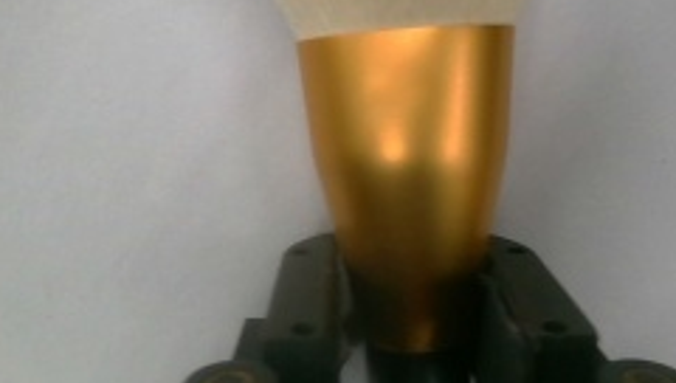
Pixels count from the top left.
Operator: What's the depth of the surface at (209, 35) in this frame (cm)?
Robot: 9.8
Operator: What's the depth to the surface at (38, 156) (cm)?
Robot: 10.0
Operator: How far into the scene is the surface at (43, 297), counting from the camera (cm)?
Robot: 10.3
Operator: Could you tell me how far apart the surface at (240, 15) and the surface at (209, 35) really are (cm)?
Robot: 0.6
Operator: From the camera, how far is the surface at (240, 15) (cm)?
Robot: 9.7
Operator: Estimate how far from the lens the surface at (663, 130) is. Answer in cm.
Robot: 10.1
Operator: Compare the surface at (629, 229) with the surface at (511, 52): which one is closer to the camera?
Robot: surface at (511, 52)
